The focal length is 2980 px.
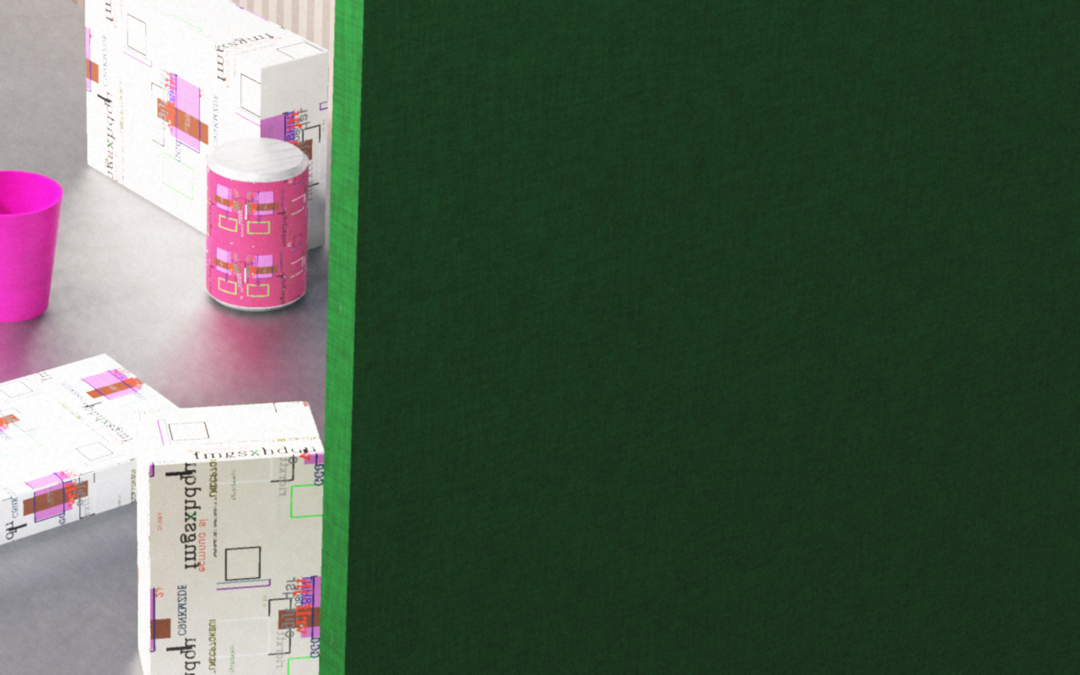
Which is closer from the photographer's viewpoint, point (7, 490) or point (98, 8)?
point (7, 490)

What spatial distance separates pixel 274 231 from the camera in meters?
2.151

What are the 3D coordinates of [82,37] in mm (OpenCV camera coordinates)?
(-407, -267, 2649)

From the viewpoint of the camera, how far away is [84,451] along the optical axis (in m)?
1.916

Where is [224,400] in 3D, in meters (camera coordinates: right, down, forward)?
(-0.218, 0.043, 2.056)

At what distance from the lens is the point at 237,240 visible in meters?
2.152

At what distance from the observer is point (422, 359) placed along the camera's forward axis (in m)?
1.384

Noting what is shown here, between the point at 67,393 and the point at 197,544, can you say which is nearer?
the point at 197,544

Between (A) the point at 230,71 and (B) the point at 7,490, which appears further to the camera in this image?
(A) the point at 230,71

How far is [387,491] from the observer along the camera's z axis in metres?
1.402

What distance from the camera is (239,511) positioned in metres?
1.673

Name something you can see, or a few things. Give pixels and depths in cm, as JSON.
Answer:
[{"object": "box", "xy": [229, 540], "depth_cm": 168.0}]

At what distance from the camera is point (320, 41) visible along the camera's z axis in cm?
276.5

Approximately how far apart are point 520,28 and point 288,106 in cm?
88.4

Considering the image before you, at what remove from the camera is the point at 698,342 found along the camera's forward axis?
4.971ft

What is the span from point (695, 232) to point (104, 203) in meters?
0.953

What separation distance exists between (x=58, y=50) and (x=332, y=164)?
1.346m

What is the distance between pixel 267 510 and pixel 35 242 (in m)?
0.512
